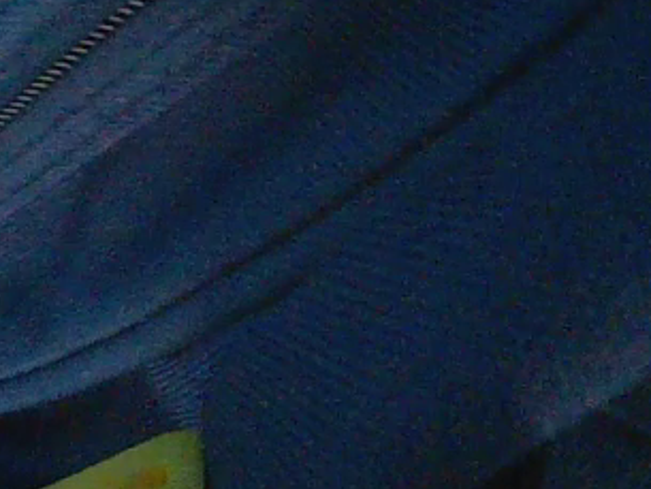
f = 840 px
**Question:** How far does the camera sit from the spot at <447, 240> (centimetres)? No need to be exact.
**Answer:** It's about 8 cm away.

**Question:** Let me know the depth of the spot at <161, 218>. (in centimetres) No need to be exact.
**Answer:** I'd estimate 10 cm.

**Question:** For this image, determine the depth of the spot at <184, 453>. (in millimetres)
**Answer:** Around 84 mm.

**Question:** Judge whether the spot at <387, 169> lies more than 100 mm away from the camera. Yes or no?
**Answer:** No.

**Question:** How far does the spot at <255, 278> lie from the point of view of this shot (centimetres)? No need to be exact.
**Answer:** About 10 cm.

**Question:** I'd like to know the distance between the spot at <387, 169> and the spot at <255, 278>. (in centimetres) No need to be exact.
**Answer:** 2 cm

